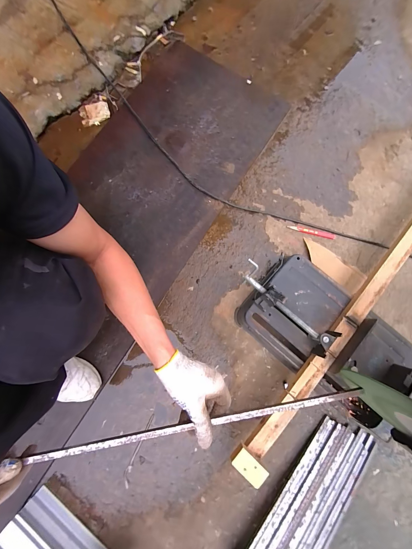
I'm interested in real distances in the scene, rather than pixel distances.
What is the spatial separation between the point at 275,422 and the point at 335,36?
1.30m

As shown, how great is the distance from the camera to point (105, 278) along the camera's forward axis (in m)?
0.39

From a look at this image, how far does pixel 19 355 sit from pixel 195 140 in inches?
29.22

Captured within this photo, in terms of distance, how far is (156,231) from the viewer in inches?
27.15

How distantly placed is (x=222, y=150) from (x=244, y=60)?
372 mm

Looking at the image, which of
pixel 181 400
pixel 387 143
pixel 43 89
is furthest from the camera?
pixel 387 143

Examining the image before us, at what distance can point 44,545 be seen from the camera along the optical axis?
0.52 metres

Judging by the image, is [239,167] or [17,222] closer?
[17,222]

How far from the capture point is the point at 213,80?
2.490ft

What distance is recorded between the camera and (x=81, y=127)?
2.409 feet

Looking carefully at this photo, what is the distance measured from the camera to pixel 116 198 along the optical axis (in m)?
0.70

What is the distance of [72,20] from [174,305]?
960 mm

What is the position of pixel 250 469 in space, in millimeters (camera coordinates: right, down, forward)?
(100, 432, 503)

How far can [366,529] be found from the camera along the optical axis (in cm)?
59.7

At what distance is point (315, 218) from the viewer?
2.383ft

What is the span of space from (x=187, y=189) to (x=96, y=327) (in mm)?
541

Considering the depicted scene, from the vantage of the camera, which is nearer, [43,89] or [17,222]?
[17,222]

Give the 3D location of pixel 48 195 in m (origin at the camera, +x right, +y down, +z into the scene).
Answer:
(-0.176, -0.088, 0.252)

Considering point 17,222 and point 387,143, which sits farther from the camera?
point 387,143

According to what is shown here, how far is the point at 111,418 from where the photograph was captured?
61.1cm

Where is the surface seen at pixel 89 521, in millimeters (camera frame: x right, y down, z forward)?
(-295, 627, 576)

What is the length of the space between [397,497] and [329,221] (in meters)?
0.78

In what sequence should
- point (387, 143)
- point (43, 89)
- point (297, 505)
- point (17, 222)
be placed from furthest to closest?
point (387, 143)
point (43, 89)
point (297, 505)
point (17, 222)
